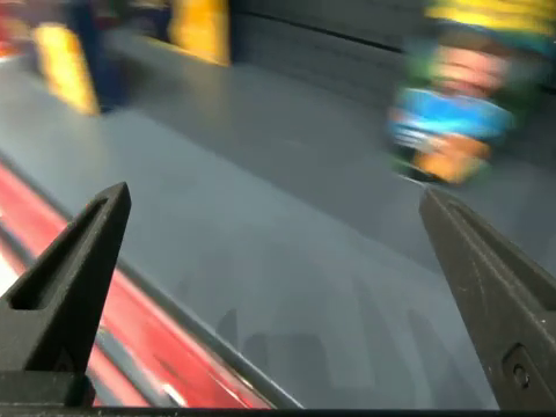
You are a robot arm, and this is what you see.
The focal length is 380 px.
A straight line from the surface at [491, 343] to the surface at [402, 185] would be 9.3in long.
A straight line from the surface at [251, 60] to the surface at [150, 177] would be 9.4in long.
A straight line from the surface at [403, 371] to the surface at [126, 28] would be 21.0in long.
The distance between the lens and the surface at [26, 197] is 11.4in.
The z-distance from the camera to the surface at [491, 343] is 3.6in.
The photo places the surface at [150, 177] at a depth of 12.0in.
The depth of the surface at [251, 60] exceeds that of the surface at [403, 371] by 10.1in.
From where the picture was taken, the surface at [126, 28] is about 20.1in away.
